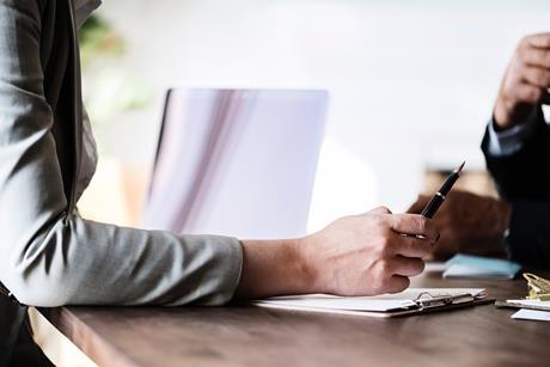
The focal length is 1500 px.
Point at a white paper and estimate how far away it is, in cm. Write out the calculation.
Pixel: (366, 300)
Opposite edges: (254, 303), (483, 291)
Apparent span = sqrt((483 - 254)^2 + (303 - 291)^2) = 229 px
Actual span ≈ 22.4 cm
Distance from the camera = focal length * actual span / apparent span = 1500 * 22.4 / 229 = 146.7 cm
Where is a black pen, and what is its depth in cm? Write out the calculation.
Pixel: (441, 193)
Opposite edges: (426, 216), (464, 161)
Apparent span = sqrt((464 - 426)^2 + (216 - 161)^2) = 67 px
Actual span ≈ 6.8 cm
Distance from the camera = focal length * actual span / apparent span = 1500 * 6.8 / 67 = 152.2 cm
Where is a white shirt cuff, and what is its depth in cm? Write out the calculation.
Pixel: (511, 136)
Opposite edges: (489, 150), (547, 121)
Apparent span = sqrt((547 - 489)^2 + (150 - 121)^2) = 65 px
Actual span ≈ 9.5 cm
Distance from the camera = focal length * actual span / apparent span = 1500 * 9.5 / 65 = 219.2 cm
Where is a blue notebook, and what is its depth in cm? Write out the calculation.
Pixel: (481, 268)
Opposite edges: (446, 265), (519, 269)
Apparent span = sqrt((519 - 446)^2 + (269 - 265)^2) = 73 px
Actual span ≈ 9.0 cm
Distance from the camera = focal length * actual span / apparent span = 1500 * 9.0 / 73 = 184.9 cm
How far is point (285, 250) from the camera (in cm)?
146.9
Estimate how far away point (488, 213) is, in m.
2.079
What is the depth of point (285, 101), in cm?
180.2
